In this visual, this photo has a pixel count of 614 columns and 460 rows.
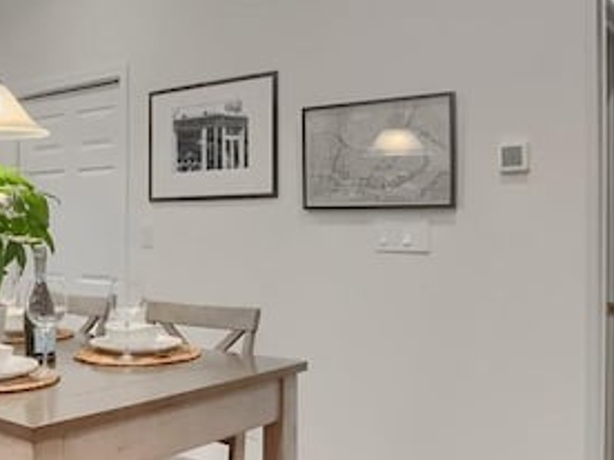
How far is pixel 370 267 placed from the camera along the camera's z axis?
317 cm

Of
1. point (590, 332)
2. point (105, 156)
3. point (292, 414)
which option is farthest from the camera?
point (105, 156)

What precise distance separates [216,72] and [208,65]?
6 cm

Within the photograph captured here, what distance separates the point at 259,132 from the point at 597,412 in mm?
1612

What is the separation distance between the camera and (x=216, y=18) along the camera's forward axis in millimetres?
3552

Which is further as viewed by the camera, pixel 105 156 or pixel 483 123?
pixel 105 156

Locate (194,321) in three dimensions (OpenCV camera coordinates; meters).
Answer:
(-0.36, 0.29, 2.55)

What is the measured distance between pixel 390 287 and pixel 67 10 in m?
2.27

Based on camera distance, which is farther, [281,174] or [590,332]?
[281,174]

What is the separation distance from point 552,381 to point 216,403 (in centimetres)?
135

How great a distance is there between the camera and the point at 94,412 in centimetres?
155

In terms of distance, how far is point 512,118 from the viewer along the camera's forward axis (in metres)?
2.88

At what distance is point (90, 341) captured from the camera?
241 centimetres

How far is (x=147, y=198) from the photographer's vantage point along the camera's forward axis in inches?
149

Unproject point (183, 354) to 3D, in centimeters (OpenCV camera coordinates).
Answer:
(-34, 34, 219)

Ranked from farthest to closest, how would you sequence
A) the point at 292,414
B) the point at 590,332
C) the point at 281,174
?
the point at 281,174
the point at 590,332
the point at 292,414

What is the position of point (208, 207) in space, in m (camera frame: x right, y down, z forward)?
(-0.45, -0.10, 3.60)

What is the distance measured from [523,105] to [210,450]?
196cm

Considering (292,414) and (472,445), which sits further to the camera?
(472,445)

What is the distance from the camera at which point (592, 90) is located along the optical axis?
278cm

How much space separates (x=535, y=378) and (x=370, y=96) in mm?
1156

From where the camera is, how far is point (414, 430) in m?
3.09

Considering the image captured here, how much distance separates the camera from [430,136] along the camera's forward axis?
3.02 metres
